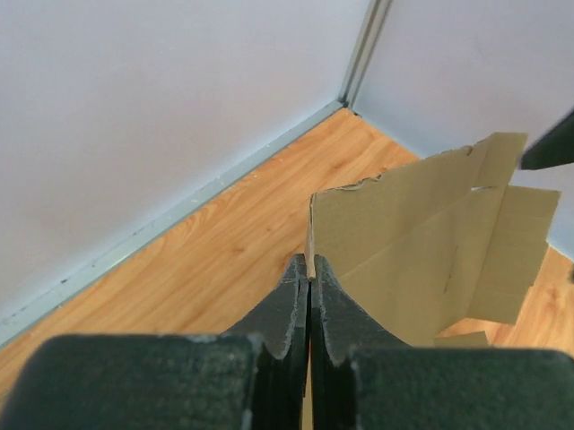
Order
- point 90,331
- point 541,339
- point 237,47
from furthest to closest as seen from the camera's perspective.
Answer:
point 541,339, point 237,47, point 90,331

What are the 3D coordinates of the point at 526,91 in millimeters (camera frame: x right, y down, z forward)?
(395, -204, 614)

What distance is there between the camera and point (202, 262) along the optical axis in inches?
20.65

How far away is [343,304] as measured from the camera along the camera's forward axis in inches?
3.78

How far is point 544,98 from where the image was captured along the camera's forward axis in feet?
1.971

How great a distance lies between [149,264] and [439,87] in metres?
0.584

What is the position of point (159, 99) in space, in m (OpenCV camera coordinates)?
(-0.140, -0.126, 0.436)

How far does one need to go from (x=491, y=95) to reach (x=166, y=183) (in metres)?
0.558

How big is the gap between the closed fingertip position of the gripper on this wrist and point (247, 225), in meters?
0.430

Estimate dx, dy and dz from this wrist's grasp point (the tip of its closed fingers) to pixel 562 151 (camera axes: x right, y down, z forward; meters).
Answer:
(0.177, -0.061, 0.098)

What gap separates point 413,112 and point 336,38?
0.219 metres

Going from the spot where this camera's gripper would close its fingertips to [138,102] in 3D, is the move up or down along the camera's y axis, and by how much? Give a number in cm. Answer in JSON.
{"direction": "up", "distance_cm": 13.6}

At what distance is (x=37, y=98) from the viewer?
0.329 m

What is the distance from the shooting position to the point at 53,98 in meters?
0.340

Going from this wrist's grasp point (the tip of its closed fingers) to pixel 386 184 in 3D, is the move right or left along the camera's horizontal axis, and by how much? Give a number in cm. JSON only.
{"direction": "right", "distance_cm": 4.6}

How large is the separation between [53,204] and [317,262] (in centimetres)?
37.4

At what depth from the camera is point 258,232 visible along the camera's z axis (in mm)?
570

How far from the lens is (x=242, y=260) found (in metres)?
0.537

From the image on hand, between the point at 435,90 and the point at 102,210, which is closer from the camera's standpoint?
the point at 102,210

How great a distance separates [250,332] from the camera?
7.8 cm

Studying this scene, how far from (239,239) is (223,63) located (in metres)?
0.234

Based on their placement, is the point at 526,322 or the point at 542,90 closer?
the point at 526,322

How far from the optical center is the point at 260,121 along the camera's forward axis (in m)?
0.641

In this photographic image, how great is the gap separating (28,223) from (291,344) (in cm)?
42.1

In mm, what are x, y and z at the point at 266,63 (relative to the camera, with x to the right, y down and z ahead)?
(-28, -214, 551)

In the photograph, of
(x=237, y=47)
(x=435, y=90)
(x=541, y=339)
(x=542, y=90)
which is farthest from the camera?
(x=435, y=90)

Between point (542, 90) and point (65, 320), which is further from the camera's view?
point (542, 90)
